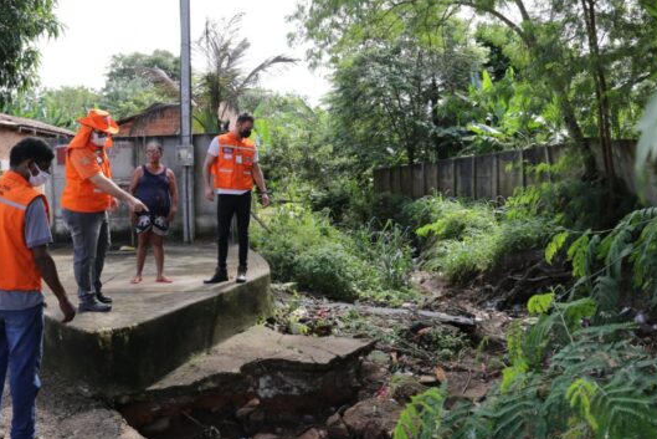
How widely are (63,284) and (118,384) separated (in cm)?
214

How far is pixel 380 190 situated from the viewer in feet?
52.8

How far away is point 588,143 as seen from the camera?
323 inches

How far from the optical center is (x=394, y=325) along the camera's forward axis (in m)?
6.41

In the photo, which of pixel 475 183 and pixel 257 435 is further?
pixel 475 183

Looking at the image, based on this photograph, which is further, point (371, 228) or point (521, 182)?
point (371, 228)

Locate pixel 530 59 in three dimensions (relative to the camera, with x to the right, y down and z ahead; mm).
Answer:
(2446, -1935, 7480)

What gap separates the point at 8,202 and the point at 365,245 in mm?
7683

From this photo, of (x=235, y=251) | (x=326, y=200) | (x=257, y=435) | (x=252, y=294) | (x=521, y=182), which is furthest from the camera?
(x=326, y=200)

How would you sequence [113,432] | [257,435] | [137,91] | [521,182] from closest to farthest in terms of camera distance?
1. [113,432]
2. [257,435]
3. [521,182]
4. [137,91]

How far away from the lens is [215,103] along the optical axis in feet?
47.8

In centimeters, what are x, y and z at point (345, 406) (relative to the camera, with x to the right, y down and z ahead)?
(14, 145, 484)

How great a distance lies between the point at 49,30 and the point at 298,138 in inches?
271

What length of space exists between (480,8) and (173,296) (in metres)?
5.82

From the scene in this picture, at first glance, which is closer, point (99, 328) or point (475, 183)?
point (99, 328)

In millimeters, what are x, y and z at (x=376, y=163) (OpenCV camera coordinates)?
(1293, -1487, 16579)

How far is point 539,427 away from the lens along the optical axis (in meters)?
1.95

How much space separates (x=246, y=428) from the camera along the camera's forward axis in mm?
4512

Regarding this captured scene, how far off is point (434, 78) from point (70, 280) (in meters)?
11.5

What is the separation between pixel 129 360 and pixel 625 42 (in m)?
5.88

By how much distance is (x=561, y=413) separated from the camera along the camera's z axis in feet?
6.36

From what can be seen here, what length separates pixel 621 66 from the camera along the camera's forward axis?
6.84 meters

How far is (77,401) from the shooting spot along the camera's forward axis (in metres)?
3.94
